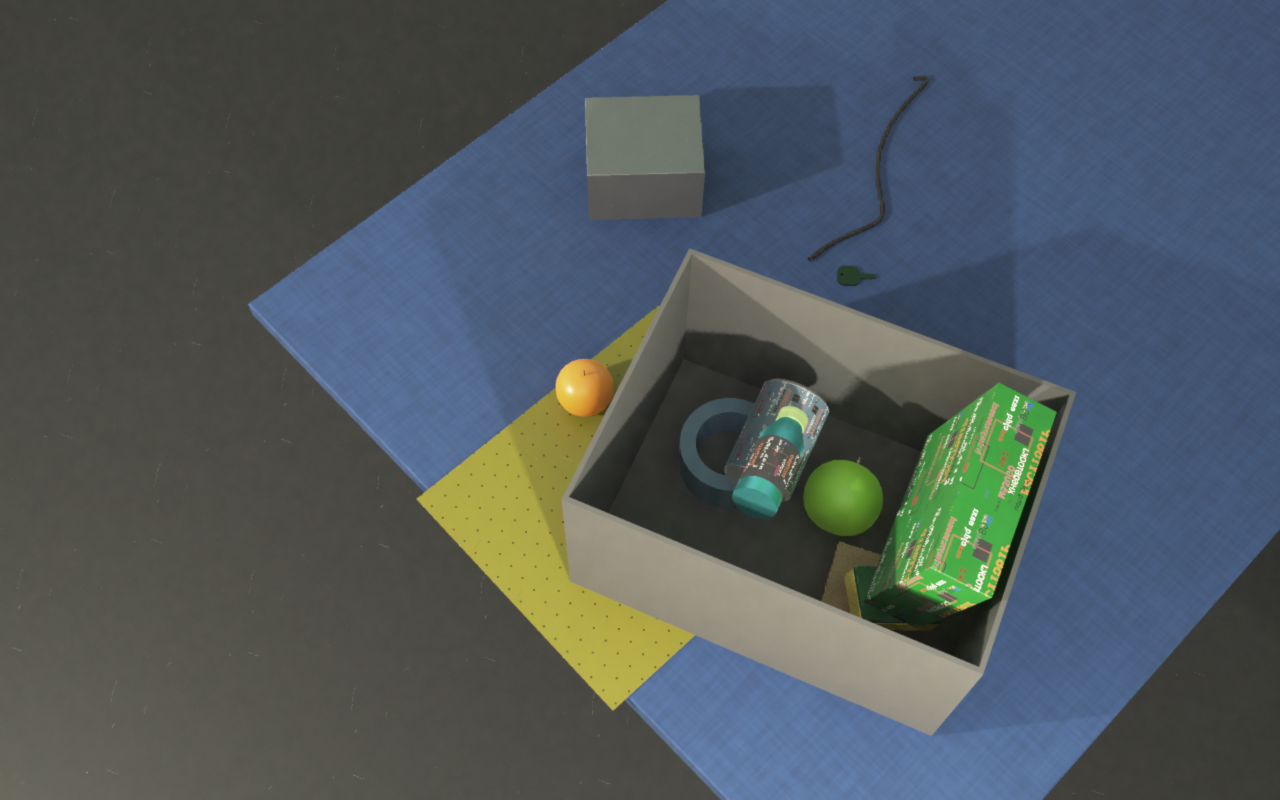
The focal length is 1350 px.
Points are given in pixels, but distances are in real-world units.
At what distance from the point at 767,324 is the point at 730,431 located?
153 millimetres

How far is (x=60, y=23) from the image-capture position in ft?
8.78

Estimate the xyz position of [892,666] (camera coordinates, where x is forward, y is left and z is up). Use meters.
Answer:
(1.235, -0.231, -0.244)

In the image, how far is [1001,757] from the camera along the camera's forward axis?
1.35 meters

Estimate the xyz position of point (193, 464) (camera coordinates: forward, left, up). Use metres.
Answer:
(2.239, 0.740, -0.107)

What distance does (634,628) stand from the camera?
140.3cm

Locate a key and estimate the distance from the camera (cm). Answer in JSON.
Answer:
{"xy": [851, 276], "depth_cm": 160.3}

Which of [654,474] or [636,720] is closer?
[654,474]

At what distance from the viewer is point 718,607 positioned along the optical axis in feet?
4.26

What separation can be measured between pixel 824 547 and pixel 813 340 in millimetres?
225

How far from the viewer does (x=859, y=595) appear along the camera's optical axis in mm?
1326

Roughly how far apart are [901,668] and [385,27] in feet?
6.24

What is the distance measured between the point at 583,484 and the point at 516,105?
1480 mm

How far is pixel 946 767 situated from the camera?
4.403 ft

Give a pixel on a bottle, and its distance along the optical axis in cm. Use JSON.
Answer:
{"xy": [771, 465], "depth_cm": 128.9}

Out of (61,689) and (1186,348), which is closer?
(1186,348)

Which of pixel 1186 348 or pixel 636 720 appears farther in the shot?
pixel 636 720

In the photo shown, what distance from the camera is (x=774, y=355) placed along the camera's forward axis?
1455 millimetres

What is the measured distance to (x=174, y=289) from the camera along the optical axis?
239.5 centimetres
